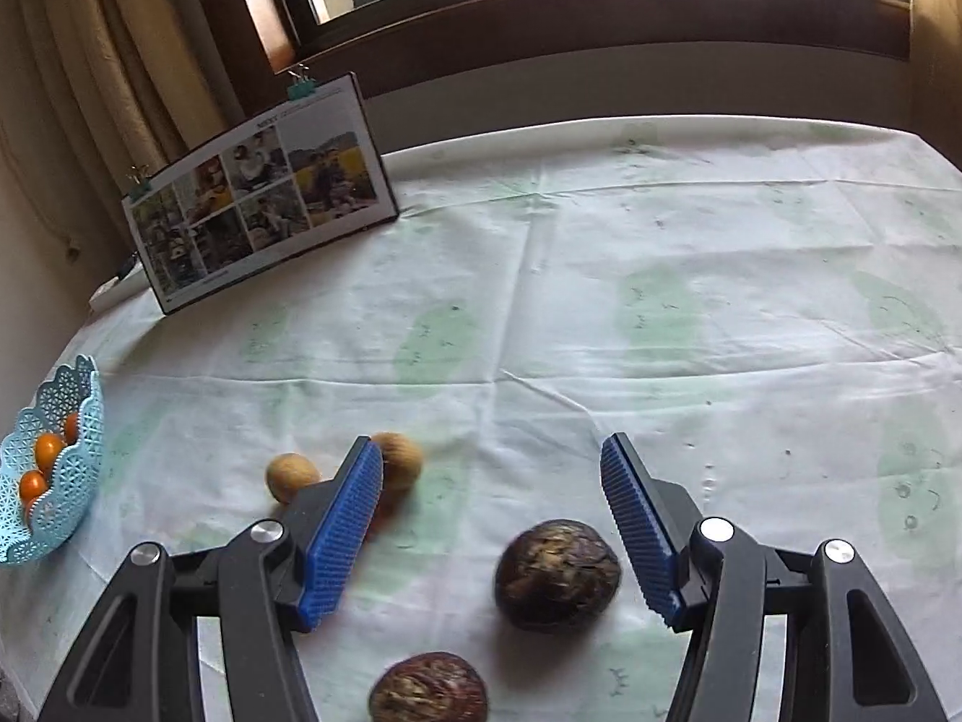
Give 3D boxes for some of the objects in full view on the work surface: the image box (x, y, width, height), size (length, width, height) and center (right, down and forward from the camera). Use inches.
1. dark brown round fruit: [494, 520, 126, 112], [1.5, 1.4, 1.0], [1.0, 2.9, 5.2] in

